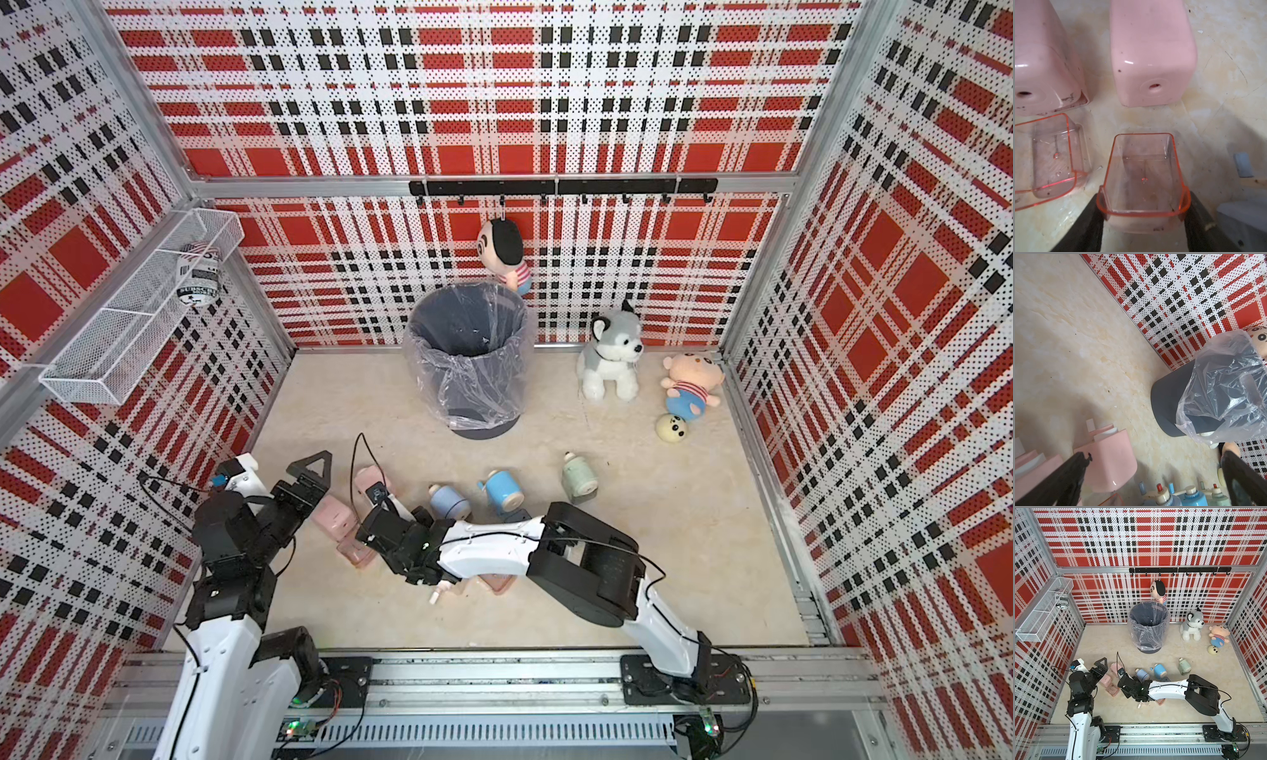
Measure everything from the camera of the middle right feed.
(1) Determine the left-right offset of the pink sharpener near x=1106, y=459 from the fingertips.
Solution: Left by 6.0 centimeters.
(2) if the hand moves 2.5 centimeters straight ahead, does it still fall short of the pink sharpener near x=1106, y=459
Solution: Yes.
